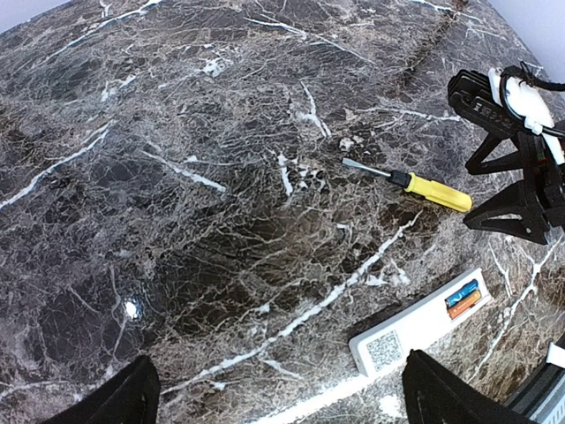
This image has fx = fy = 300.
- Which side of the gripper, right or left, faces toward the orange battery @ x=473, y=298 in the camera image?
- right
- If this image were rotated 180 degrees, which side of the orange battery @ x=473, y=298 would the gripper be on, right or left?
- right
